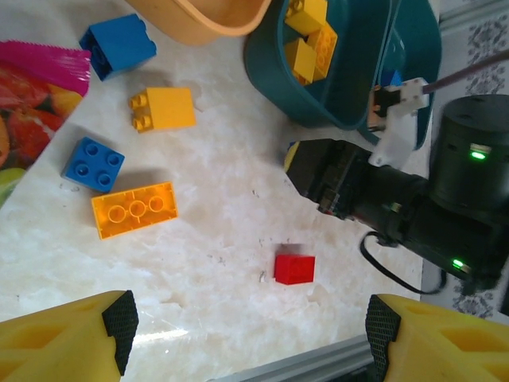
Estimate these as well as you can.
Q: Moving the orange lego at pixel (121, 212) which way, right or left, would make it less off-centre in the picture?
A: right
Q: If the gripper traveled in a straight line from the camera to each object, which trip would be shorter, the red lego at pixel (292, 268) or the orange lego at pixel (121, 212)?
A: the orange lego
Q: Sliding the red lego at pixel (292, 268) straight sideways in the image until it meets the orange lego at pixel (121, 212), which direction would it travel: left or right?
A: left
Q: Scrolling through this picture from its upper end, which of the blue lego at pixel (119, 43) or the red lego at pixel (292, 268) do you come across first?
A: the blue lego
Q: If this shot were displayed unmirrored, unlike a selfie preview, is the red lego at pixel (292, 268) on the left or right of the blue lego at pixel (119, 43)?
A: right
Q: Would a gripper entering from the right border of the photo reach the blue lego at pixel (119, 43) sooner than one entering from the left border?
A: no
